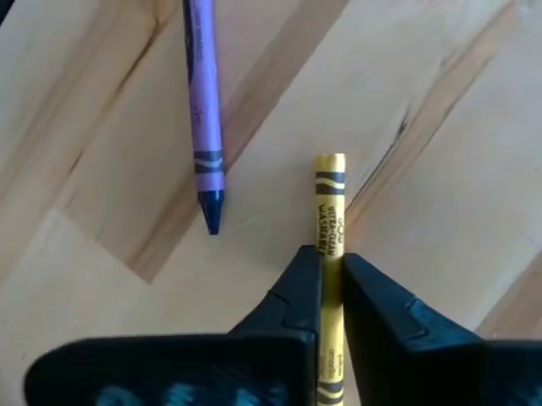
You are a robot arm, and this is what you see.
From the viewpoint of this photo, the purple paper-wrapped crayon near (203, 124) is 9.7 cm away.
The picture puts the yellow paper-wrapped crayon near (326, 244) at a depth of 9.3 cm.
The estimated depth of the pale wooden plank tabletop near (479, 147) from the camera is 8.8 cm.
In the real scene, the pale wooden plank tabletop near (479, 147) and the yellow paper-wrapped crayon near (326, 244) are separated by 4.6 cm, point to point.
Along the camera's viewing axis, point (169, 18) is 10.1 cm out.
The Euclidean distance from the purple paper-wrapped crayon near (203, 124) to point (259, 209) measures 2.6 cm.
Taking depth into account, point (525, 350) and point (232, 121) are 8.3 cm apart.
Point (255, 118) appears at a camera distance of 9.8 cm.
